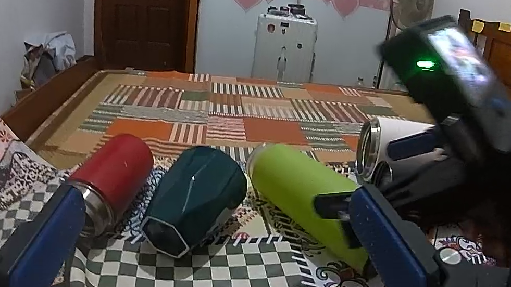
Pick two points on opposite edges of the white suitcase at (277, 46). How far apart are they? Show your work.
Physical size ~ 34.6 cm
Edges: (255, 43), (313, 51)
Size in pixels = sqrt((313 - 255)**2 + (51 - 43)**2) = 59 px
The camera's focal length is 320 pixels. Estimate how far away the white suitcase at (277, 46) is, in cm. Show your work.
Depth = focal length * physical size / size in pixels = 320 * 34.6 / 59 = 187.7 cm
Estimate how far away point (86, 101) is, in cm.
101.3
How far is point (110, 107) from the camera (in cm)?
98.2
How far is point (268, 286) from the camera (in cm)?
21.0
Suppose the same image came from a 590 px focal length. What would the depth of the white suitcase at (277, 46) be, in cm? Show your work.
Depth = focal length * physical size / size in pixels = 590 * 34.6 / 59 = 346.0 cm
